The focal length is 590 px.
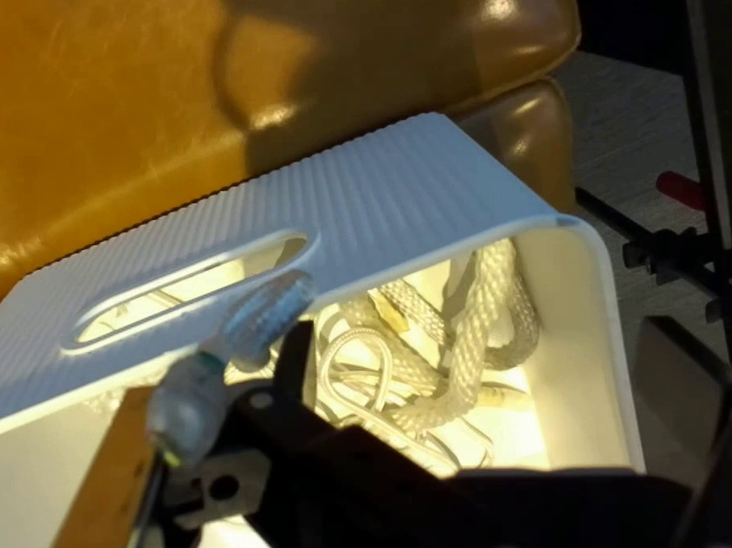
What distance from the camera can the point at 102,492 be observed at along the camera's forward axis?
9.0cm

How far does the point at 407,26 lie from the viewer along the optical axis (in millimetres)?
317

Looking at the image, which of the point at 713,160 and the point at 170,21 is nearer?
the point at 170,21

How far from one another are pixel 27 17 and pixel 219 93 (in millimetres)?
97

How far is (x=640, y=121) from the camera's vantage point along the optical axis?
3.797ft

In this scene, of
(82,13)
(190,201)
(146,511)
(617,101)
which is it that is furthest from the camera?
(617,101)

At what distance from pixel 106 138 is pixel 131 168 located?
0.78 inches

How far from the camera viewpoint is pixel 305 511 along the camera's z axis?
3.80 inches

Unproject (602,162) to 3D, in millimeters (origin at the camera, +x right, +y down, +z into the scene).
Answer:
(474, -224, 1184)

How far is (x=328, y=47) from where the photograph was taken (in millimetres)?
316

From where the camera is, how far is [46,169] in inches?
12.72

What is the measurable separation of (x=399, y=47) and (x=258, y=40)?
0.07 metres

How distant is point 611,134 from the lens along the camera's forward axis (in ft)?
3.81

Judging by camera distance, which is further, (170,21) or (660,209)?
(660,209)

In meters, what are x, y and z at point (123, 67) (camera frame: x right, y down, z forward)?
(-0.126, -0.108, 0.310)

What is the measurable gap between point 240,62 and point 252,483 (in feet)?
0.84

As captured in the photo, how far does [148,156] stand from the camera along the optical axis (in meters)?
0.33
